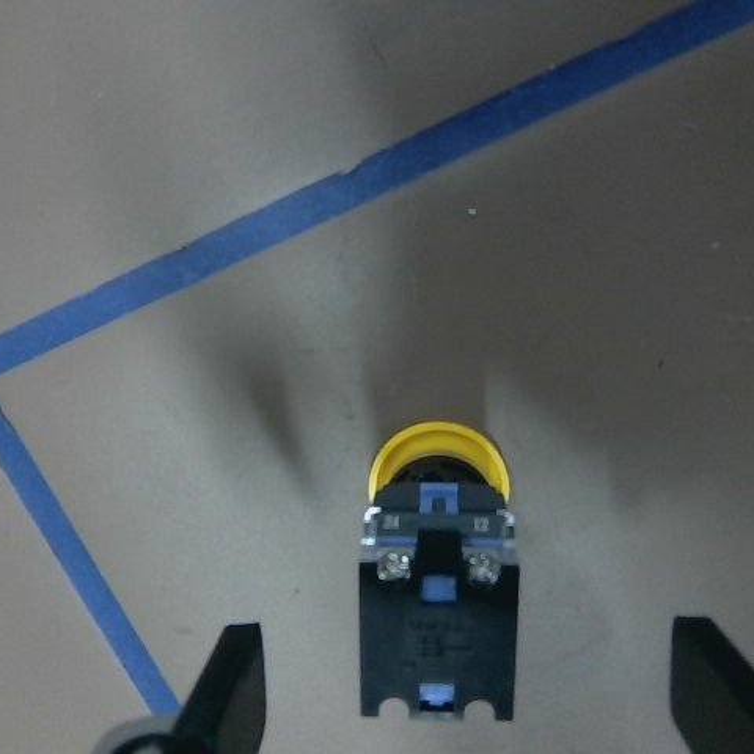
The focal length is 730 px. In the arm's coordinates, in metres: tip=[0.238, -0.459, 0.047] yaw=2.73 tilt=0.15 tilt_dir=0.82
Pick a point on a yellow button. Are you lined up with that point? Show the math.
Yellow button: pixel (432, 605)
Where the gripper would land: (462, 640)
Gap right in the image ≈ -0.006 m
Gap up in the image ≈ 0.015 m
Image right, in the arm's axes = (cos(yaw), sin(yaw)) = (cos(2.73), sin(2.73)) = (-0.916, 0.400)
Image up, in the arm's axes = (-sin(yaw), cos(yaw)) = (-0.400, -0.916)
Move = gap right × image right + gap up × image up = -0.006 × (-0.916, 0.400) + 0.015 × (-0.400, -0.916) = (-0.001, -0.016) m
New position = tip + move = (0.238, -0.459) + (-0.001, -0.016) = (0.237, -0.475) m
Length of the move = √((-0.001)² + (-0.016)²) = 0.016 m
Lined up (within 0.02 m)? 0.016 < 0.02, so yes
